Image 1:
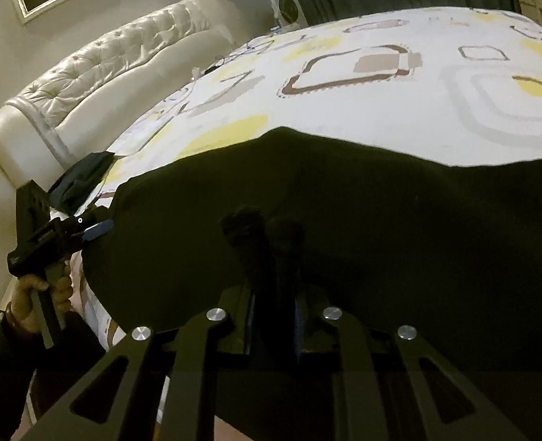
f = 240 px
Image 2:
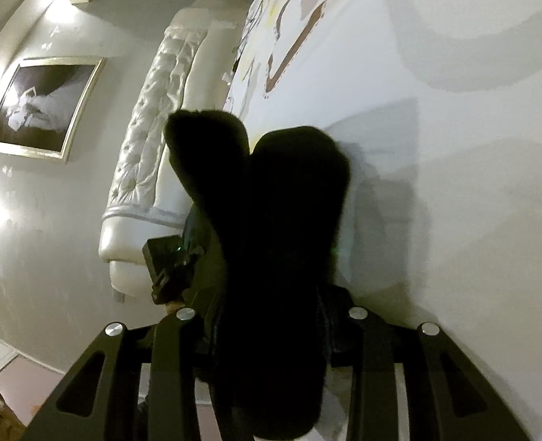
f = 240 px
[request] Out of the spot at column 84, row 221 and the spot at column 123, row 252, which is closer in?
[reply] the spot at column 123, row 252
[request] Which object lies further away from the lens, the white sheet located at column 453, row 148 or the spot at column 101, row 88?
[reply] the spot at column 101, row 88
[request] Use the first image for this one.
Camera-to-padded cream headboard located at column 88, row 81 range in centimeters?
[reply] 76.5 cm
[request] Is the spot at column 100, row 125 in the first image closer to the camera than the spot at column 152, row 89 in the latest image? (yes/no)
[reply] yes
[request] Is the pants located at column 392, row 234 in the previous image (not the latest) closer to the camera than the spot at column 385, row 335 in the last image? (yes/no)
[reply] no
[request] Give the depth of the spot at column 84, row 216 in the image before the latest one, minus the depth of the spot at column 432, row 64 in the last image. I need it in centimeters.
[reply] 17.0 cm
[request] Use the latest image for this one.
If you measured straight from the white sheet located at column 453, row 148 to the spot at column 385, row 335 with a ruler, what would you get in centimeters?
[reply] 6.4 cm
